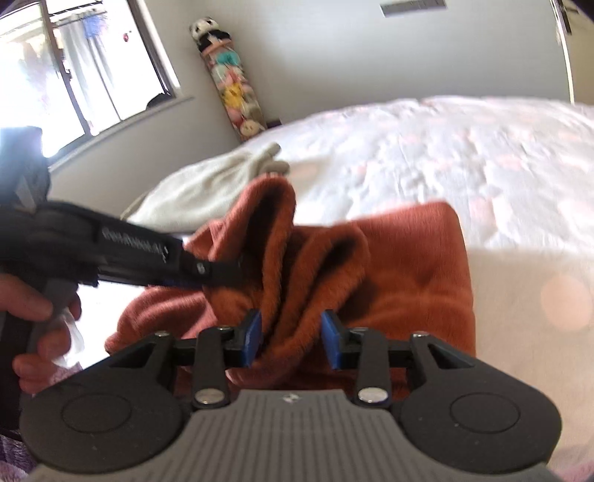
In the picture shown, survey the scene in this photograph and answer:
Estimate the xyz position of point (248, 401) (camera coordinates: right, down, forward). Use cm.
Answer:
(-1.0, 3.4, 5.5)

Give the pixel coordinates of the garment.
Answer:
(407,282)

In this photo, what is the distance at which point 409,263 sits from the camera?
0.750 ft

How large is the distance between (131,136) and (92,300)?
1375 mm

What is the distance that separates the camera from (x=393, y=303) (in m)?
0.199

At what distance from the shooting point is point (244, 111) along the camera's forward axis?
1996 mm

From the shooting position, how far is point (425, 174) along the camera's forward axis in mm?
443

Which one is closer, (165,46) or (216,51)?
(165,46)

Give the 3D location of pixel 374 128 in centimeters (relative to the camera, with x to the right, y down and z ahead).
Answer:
(24.3, -36.2, 74.9)

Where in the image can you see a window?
(92, 62)

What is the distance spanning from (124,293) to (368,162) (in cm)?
57.1

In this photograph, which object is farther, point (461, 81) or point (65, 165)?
point (461, 81)

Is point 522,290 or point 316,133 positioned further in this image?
point 316,133

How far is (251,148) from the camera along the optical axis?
1.081 m

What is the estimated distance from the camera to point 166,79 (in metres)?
1.666

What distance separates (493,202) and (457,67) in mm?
1602

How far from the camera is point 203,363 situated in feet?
0.232

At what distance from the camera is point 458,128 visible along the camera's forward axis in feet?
1.888

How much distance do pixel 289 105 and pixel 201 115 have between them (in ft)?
2.274
